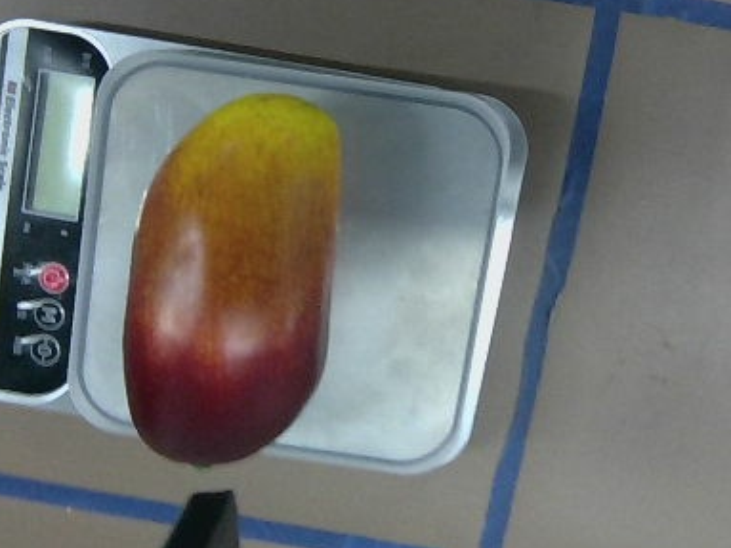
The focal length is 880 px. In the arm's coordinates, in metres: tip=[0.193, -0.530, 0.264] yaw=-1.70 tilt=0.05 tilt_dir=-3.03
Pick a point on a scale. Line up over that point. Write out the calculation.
Scale: at (424, 302)
Where the gripper would land: (459, 261)
Error right in the picture ≈ -0.014 m
Error up in the picture ≈ -0.016 m
Picture right, in the arm's axes = (cos(yaw), sin(yaw)) = (cos(-1.70), sin(-1.70)) = (-0.129, -0.992)
Picture up, in the arm's axes = (-sin(yaw), cos(yaw)) = (0.992, -0.129)
Move = error right · picture right + error up · picture up = -0.014 · (-0.129, -0.992) + (-0.016) · (0.992, -0.129) = (-0.014, 0.016) m
Target = tip + move = (0.193, -0.530) + (-0.014, 0.016) = (0.179, -0.514) m
Length of the move = √((-0.014)² + 0.016²) = 0.021 m
Already lined up (within 0.02 m)? 0.021 ≥ 0.02, so no
